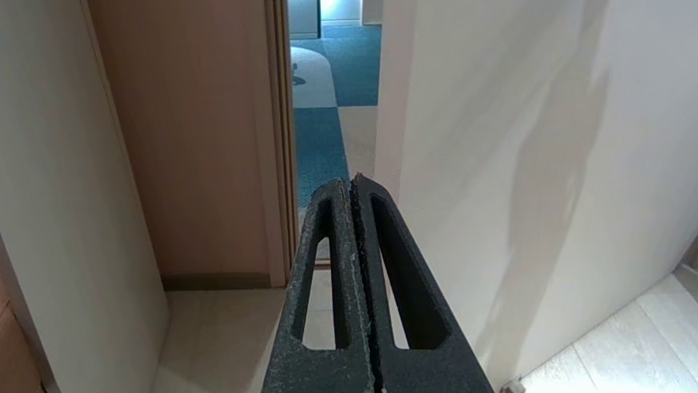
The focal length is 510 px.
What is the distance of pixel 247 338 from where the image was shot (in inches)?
42.11

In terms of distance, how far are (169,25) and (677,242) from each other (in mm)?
1116

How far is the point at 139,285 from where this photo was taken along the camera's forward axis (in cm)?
94.5

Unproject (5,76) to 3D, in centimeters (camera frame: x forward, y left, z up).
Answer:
(56.5, 40.6, 14.2)

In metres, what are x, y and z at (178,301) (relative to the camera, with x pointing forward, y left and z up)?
(1.127, 0.393, -0.243)

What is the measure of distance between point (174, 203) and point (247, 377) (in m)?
0.40

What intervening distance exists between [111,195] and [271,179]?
32.1 centimetres

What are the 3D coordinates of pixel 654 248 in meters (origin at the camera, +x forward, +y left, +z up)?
(1.055, -0.605, -0.105)

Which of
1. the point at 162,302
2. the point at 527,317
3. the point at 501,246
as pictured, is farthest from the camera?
the point at 162,302

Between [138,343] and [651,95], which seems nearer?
[651,95]

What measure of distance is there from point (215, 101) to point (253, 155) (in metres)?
0.14

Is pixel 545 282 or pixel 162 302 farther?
pixel 162 302

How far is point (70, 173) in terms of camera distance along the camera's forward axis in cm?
70.5

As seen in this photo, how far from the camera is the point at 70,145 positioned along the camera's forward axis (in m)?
0.71

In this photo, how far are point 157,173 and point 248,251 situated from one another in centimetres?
27.7

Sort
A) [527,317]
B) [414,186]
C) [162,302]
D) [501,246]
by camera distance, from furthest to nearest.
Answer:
[162,302], [527,317], [501,246], [414,186]

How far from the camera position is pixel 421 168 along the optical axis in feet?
1.69

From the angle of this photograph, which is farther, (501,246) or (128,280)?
(128,280)

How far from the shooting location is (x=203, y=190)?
3.449ft

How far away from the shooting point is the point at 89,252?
748 mm

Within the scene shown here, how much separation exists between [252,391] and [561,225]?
64.9cm

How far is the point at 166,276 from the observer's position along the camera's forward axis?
1169mm

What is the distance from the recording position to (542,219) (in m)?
0.71
